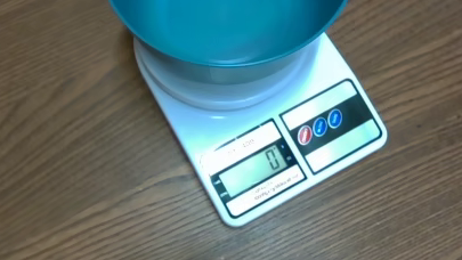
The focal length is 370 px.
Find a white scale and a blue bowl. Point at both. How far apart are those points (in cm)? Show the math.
White scale: pixel (273, 131), depth ~ 29.5 cm
Blue bowl: pixel (220, 17), depth ~ 29.4 cm
Offset in the image plane ~ 10.0 cm
Depth offset = 29.5 - 29.4 = 0.1 cm
Total distance = sqrt(offset in the image plane**2 + depth offset**2) = sqrt(10.0**2 + 0.1**2) = 10.0 cm
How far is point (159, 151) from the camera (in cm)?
31.6
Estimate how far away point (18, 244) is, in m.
0.30
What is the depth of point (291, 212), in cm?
30.2
